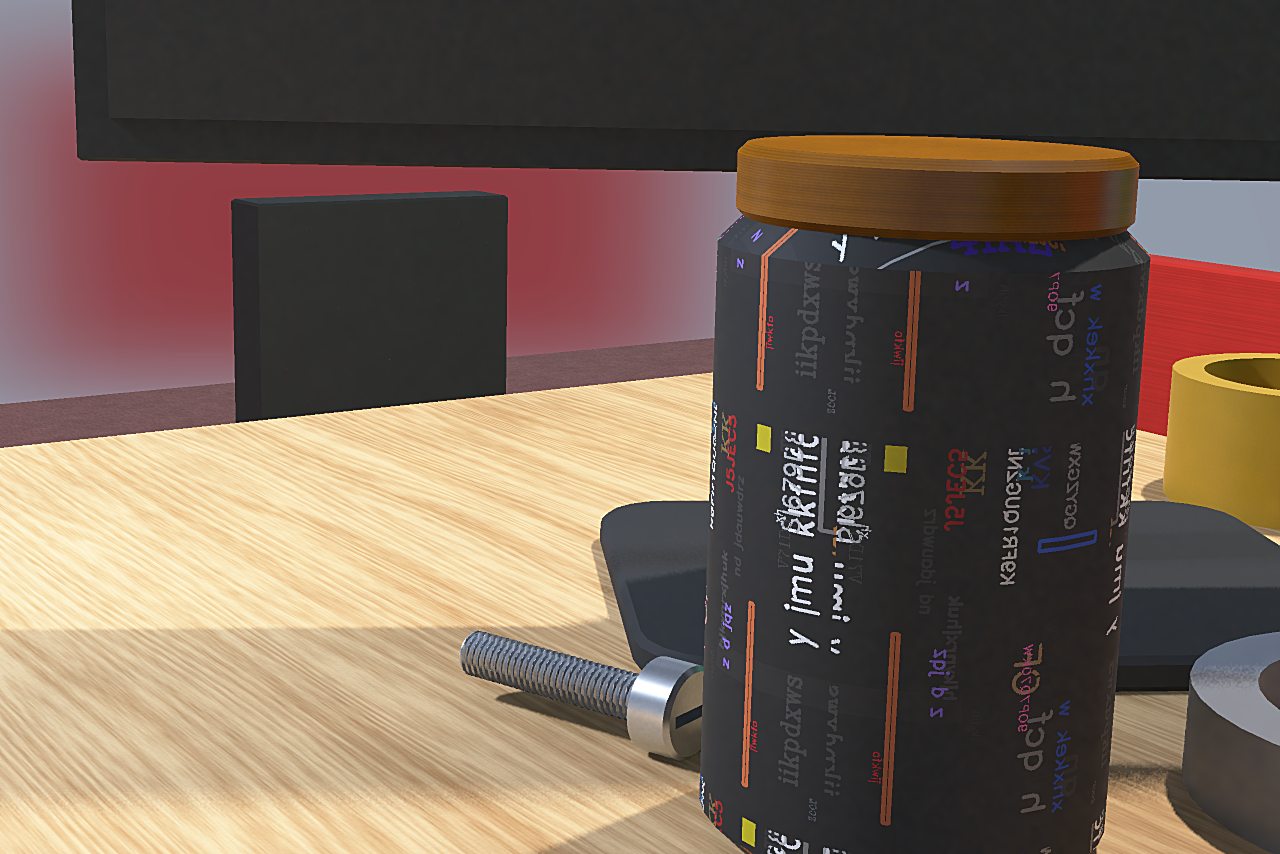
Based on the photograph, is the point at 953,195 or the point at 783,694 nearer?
the point at 953,195

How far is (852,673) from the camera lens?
36.1 centimetres

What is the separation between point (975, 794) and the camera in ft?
1.190

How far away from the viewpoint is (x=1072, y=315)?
0.348 meters

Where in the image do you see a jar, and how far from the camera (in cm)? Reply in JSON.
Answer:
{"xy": [920, 494], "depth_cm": 35.0}

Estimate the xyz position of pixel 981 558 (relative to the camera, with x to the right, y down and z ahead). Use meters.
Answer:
(0.064, 0.025, 0.353)

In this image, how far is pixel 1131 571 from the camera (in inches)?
22.65

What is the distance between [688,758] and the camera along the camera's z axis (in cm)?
44.5

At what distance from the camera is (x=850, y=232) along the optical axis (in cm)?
35.0

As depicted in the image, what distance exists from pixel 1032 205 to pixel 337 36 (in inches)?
9.63

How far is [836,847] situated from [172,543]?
1.038 ft

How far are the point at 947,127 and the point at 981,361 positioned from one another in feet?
0.696

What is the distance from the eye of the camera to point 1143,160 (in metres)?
0.550

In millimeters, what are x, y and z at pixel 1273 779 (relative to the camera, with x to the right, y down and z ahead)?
(134, 75, 399)

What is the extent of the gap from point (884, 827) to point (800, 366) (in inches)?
3.59

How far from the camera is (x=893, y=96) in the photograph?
21.20 inches

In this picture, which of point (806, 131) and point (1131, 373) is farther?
point (806, 131)

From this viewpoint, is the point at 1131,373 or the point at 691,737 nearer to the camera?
the point at 1131,373
